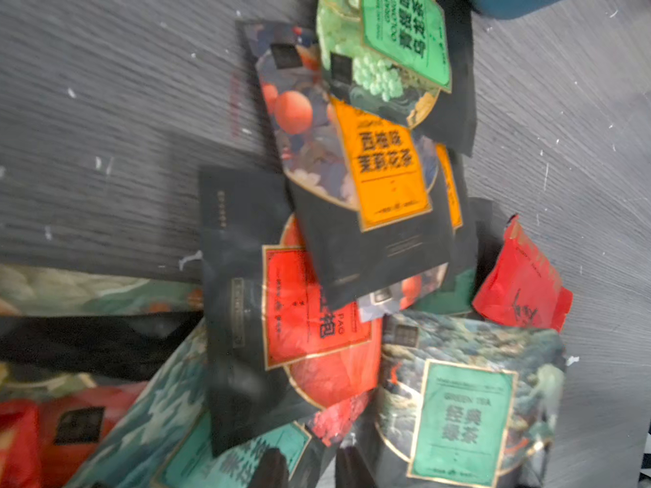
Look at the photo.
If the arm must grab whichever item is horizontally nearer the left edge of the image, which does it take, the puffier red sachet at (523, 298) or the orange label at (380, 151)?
The orange label.
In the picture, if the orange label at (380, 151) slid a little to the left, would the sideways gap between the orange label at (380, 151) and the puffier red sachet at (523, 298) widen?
Yes.
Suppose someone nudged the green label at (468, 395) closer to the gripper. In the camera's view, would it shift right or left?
Left.
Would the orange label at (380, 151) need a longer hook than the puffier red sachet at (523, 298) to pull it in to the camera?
No.
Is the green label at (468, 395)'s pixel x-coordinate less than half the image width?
No.
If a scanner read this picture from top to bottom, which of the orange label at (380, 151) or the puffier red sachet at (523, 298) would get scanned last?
The puffier red sachet.
